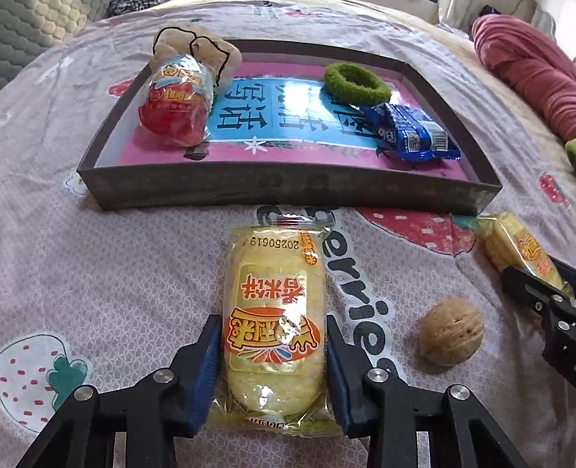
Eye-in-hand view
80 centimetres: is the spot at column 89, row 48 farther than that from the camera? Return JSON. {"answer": false}
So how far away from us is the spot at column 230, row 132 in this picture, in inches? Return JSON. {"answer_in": 8.0}
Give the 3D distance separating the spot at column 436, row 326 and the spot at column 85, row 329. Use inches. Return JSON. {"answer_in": 6.7}
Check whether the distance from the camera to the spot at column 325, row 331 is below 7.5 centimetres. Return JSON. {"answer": false}
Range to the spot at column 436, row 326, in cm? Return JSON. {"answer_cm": 11.0}
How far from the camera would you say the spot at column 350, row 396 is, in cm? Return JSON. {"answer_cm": 7.1}
